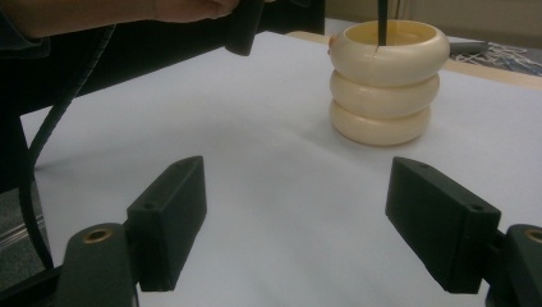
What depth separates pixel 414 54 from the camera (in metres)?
0.217

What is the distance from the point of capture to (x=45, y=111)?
42.1 cm

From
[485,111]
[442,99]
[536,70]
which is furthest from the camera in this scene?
[536,70]

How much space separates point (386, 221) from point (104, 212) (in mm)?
243

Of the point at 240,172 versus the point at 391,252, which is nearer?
the point at 391,252

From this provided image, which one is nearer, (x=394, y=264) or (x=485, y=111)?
(x=394, y=264)

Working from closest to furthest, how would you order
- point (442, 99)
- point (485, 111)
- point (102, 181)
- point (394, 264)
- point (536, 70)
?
1. point (394, 264)
2. point (102, 181)
3. point (485, 111)
4. point (442, 99)
5. point (536, 70)

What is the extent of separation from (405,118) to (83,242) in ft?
0.855

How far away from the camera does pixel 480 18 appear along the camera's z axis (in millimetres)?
1164

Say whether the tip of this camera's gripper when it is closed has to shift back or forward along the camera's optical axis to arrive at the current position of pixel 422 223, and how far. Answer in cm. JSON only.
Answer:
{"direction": "back", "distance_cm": 2.9}

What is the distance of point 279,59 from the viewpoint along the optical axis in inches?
19.38

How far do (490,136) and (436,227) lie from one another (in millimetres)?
265

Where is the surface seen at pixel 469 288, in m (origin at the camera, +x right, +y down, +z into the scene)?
(0.053, 0.036, 0.073)

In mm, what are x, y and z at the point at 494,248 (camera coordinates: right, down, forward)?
(55, 23, 67)

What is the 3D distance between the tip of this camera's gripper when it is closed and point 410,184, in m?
0.043

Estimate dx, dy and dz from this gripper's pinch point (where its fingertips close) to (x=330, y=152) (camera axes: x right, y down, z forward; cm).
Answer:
(5.2, -1.0, 16.8)

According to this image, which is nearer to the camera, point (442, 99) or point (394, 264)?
point (394, 264)

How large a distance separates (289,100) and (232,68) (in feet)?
0.529

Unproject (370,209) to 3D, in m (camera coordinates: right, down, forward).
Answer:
(0.080, 0.043, 0.221)

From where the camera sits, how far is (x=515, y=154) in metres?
0.250

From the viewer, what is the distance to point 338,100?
27.7 centimetres

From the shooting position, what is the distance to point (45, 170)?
309 millimetres

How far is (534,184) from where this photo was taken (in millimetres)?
220

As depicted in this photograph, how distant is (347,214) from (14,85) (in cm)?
99.8

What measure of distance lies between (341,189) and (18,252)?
150.1 cm

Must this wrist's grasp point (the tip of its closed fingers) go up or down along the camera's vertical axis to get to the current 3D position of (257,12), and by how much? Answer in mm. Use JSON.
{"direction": "up", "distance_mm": 127}

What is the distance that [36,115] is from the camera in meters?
0.414
